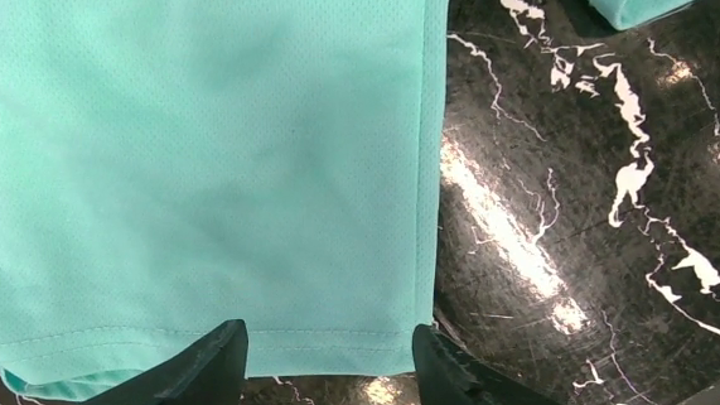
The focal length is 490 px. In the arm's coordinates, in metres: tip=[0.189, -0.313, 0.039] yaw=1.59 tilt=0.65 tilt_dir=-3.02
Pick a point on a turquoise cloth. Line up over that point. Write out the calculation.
Turquoise cloth: pixel (175, 150)
Going straight down, the gripper lands at: (336, 315)
Gap right in the image ≈ -0.050 m
Gap up in the image ≈ 0.055 m
Image right, in the arm's axes = (cos(yaw), sin(yaw)) = (cos(1.59), sin(1.59)) = (-0.019, 1.000)
Image up, in the arm's axes = (-sin(yaw), cos(yaw)) = (-1.000, -0.019)
Move = gap right × image right + gap up × image up = -0.050 × (-0.019, 1.000) + 0.055 × (-1.000, -0.019) = (-0.054, -0.051) m
Target = tip + move = (0.189, -0.313) + (-0.054, -0.051) = (0.135, -0.364) m
Length of the move = √((-0.054)² + (-0.051)²) = 0.074 m
Lined up before moving (within 0.02 m)? 0.074 ≥ 0.02, so no
